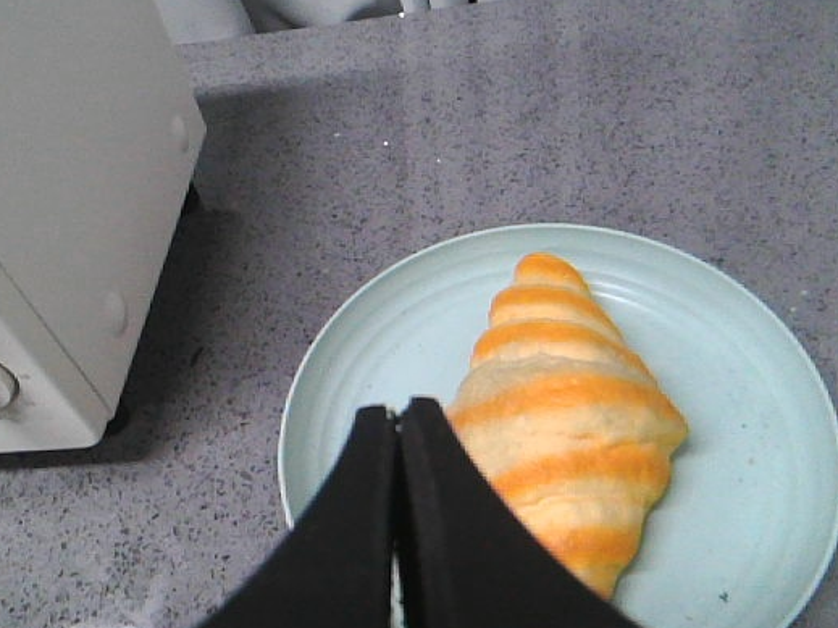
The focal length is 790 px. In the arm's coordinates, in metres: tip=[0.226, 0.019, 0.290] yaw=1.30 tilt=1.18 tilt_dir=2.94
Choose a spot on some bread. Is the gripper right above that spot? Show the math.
Bread: pixel (562, 417)
Where the gripper would land: below the picture
Gap right in the picture ~ 0.032 m
Gap up in the picture ~ 0.094 m
Picture right, in the arm's axes = (cos(yaw), sin(yaw)) = (cos(1.30), sin(1.30)) = (0.267, 0.964)
Picture up, in the arm's axes = (-sin(yaw), cos(yaw)) = (-0.964, 0.267)
Move = gap right * picture right + gap up * picture up = 0.032 * (0.267, 0.964) + 0.094 * (-0.964, 0.267) = (-0.082, 0.056) m
New position = tip + move = (0.226, 0.019) + (-0.082, 0.056) = (0.144, 0.075) m
Length of the move = sqrt((-0.082)**2 + 0.056**2) = 0.099 m
Lined up (within 0.02 m)? 0.099 >= 0.02, so no
